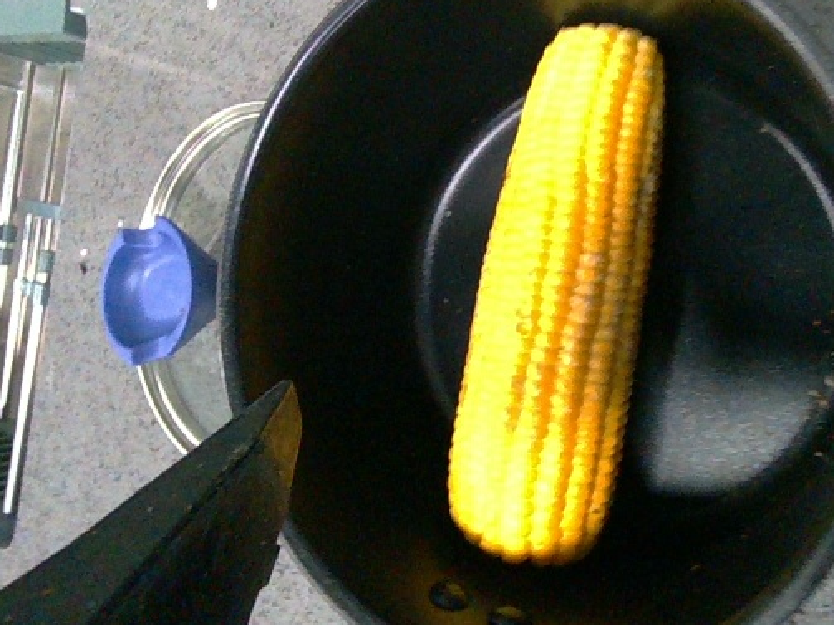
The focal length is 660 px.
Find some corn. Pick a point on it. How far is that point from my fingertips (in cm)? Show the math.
Where the fingertips would meet: at (556, 398), depth: about 10.0 cm
Corn: at (534, 456), depth: about 17.7 cm
Ahead = object depth - fingertip depth = 17.7 - 10.0 = 7.7 cm
Right of the fingertips: about 0.0 cm
Down from the fingertips: about 3.3 cm
Total distance = sqrt(ahead^2 + right^2 + down^2) = sqrt(7.7^2 + 0.0^2 + 3.3^2) = 8.4 cm
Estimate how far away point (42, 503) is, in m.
0.40
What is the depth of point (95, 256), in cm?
38.0
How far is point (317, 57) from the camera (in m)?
0.18
